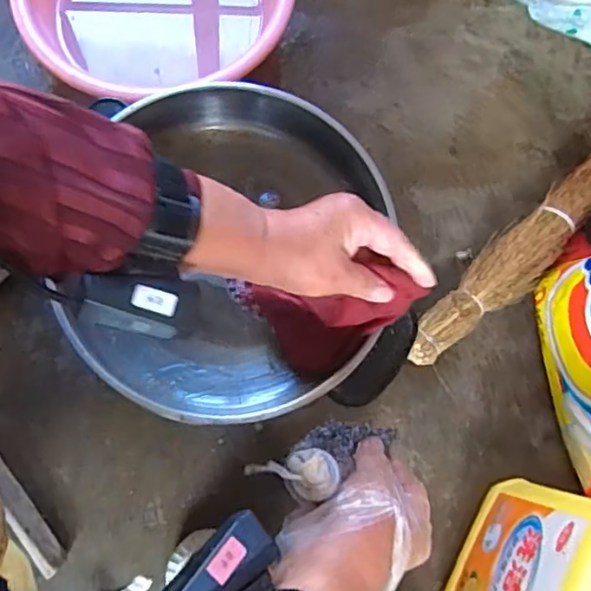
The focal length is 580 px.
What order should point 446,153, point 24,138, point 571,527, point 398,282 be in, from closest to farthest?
point 24,138 < point 398,282 < point 571,527 < point 446,153

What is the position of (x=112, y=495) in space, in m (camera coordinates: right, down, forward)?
(-0.191, 0.205, 0.617)

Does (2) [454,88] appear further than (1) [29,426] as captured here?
Yes

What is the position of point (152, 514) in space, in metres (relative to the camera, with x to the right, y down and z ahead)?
(-0.149, 0.223, 0.619)

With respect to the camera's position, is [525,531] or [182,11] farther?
[182,11]

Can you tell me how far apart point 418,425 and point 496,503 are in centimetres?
9.9

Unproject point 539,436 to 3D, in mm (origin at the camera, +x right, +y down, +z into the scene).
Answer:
(259, 147, 680)

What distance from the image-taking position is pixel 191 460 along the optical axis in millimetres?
634

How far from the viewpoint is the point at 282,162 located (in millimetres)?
618

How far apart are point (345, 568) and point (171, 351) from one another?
274 millimetres

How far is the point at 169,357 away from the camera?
56.6 cm

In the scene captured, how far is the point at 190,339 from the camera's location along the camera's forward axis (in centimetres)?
58.0

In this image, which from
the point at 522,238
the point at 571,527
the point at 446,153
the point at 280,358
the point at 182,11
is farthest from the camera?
the point at 182,11

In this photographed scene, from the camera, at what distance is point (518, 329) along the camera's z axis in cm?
70.8

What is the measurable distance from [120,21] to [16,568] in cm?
183.0

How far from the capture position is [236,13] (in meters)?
1.859

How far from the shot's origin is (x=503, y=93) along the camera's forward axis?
0.749m

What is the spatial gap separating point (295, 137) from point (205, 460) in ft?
1.157

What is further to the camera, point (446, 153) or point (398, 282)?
point (446, 153)

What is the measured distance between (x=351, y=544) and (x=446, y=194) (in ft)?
1.536

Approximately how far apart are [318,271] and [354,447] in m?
0.141

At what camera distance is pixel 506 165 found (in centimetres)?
75.7

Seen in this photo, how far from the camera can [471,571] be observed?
58.5 centimetres
